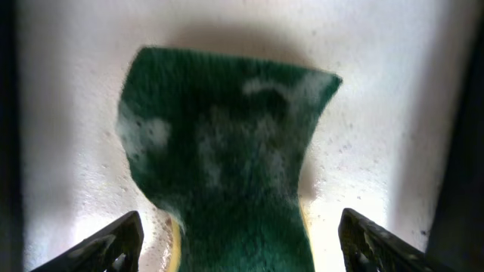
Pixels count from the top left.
* **end effector lateral offset to the green sponge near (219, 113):** left: 0.007 meters
* **camera range to the green sponge:** 0.091 meters
* **Tool tip up/down in camera frame to the green sponge:** up
